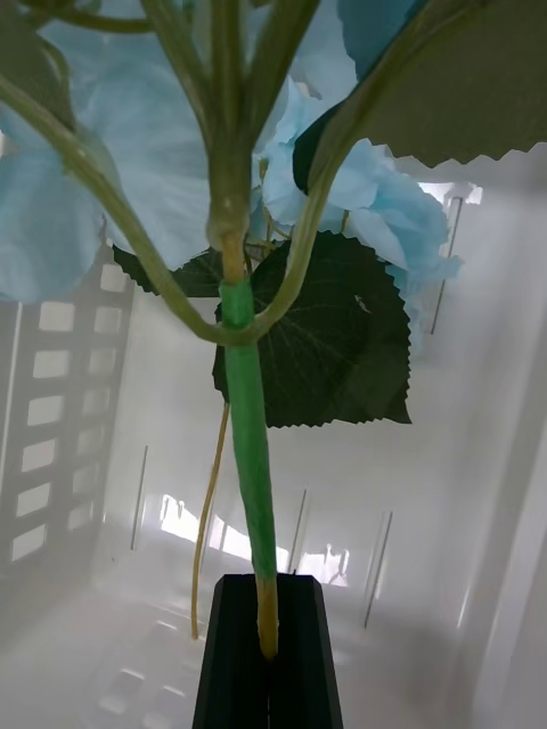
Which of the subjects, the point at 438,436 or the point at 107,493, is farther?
the point at 107,493

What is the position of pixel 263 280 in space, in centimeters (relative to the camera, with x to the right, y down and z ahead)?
(-0.3, -3.6, 19.2)

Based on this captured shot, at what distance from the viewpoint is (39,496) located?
24.5 cm

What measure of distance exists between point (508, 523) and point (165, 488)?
200 millimetres

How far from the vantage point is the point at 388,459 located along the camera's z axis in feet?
0.830

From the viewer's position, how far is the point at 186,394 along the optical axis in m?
0.283

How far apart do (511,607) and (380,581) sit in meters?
0.069

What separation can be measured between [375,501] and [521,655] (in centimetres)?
12.1

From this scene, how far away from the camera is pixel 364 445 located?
25.6 cm

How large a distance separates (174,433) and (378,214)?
18.3 centimetres

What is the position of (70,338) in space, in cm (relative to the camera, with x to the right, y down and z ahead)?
(-11.0, -1.4, 24.3)

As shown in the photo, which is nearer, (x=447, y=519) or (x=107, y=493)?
(x=447, y=519)

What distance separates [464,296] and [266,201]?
0.121m

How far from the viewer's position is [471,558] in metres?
0.245

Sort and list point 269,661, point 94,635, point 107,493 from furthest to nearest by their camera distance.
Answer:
point 107,493, point 94,635, point 269,661

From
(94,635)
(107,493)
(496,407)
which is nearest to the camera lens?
(496,407)

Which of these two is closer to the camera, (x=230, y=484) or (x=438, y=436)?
(x=438, y=436)

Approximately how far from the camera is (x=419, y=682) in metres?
0.256

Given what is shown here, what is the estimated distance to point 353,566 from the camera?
0.858 feet

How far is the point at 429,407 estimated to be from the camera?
0.806ft

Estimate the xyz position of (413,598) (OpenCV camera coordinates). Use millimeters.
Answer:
(81, 134, 254)

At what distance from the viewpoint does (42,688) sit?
0.751 feet

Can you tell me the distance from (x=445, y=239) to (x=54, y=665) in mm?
297
